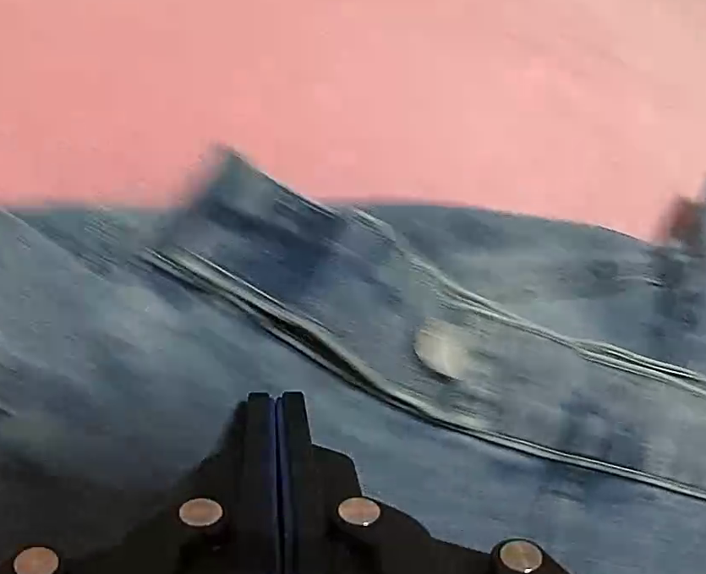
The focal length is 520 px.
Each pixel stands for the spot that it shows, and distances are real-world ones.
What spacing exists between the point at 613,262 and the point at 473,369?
101 millimetres

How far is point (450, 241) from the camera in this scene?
0.18 meters

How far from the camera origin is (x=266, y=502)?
0.08m

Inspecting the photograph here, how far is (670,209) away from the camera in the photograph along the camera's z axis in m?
0.27

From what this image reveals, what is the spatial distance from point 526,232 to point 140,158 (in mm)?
152

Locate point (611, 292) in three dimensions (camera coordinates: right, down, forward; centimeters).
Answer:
(11.2, 0.3, 20.5)

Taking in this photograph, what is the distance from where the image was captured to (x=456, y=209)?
0.647 ft

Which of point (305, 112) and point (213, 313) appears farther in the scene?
point (305, 112)

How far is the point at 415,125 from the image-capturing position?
22.4cm

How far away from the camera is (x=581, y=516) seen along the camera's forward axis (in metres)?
0.15

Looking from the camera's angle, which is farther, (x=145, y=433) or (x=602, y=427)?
(x=602, y=427)

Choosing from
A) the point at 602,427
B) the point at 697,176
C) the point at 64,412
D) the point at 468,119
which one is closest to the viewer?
the point at 64,412

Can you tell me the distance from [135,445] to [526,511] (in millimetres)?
119

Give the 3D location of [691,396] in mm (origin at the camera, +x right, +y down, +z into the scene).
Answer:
(140, 44, 177)

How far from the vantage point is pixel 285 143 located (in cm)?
19.5

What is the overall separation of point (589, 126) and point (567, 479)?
20.9 cm

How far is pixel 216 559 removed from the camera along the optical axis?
6.8 cm

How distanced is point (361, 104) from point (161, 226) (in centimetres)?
11.2

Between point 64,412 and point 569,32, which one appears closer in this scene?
point 64,412

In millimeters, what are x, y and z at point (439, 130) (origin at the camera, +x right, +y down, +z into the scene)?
(41, -70, 227)

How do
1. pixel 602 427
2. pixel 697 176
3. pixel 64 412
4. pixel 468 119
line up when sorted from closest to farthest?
pixel 64 412
pixel 602 427
pixel 468 119
pixel 697 176

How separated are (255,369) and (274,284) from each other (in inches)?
1.03

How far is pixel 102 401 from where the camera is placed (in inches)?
5.05
